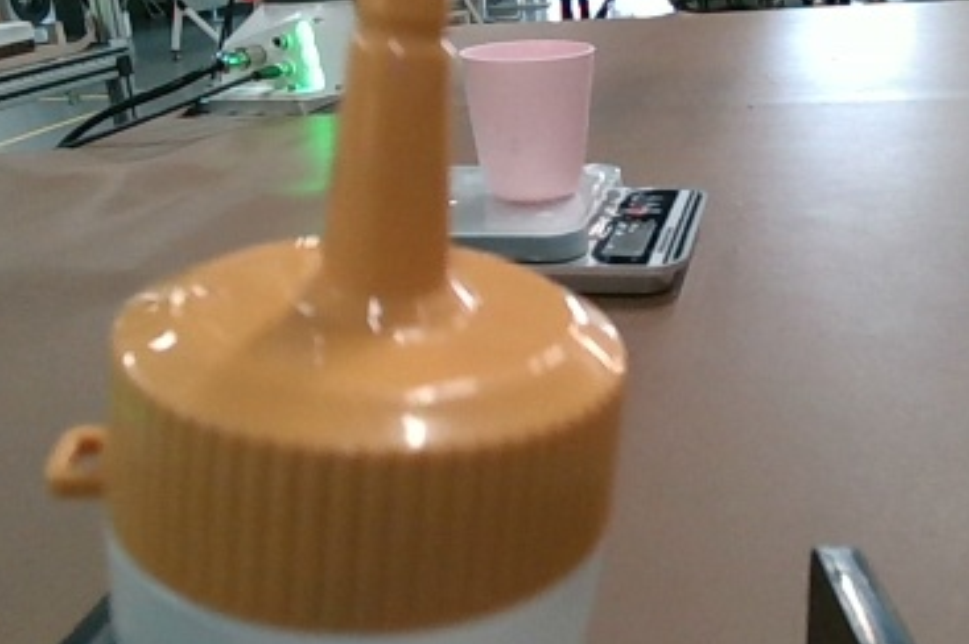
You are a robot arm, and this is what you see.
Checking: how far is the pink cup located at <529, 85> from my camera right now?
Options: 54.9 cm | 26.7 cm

54.9 cm

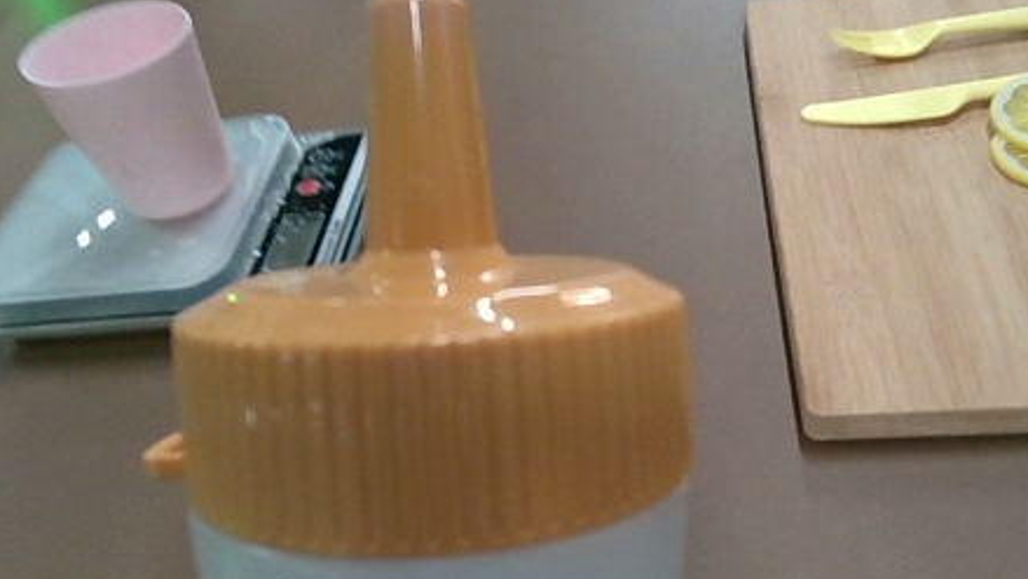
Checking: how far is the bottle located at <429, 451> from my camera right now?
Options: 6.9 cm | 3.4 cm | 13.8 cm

6.9 cm

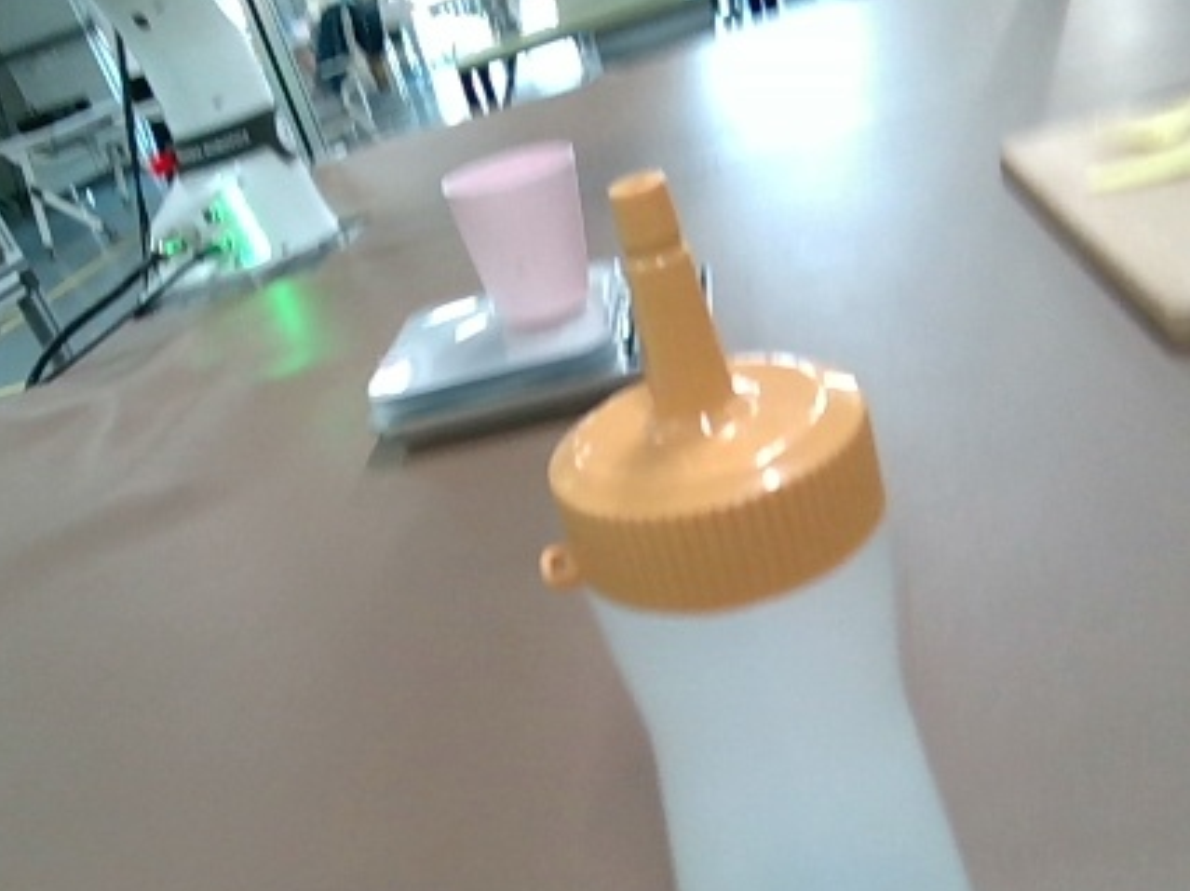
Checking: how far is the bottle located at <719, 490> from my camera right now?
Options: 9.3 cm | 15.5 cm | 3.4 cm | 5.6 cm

15.5 cm

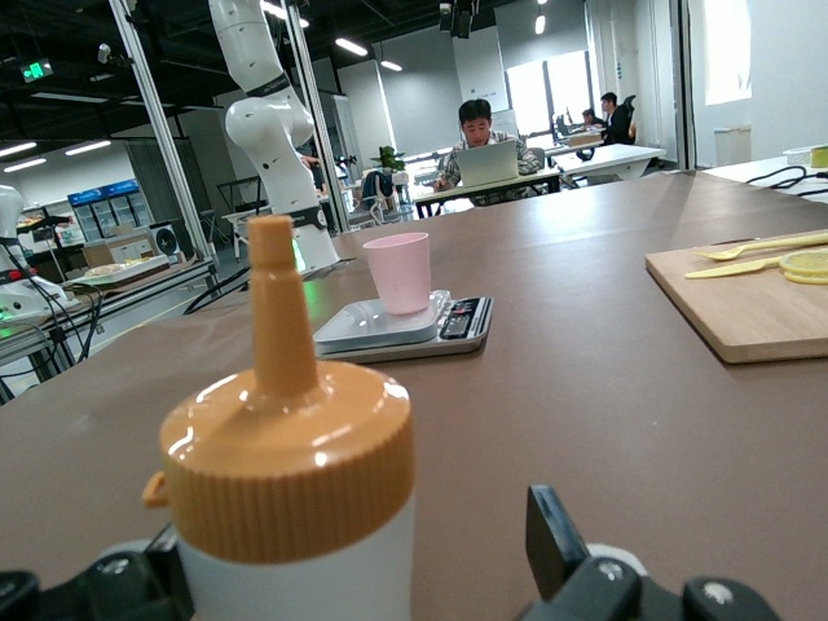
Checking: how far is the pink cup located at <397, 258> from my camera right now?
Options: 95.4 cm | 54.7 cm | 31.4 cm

54.7 cm

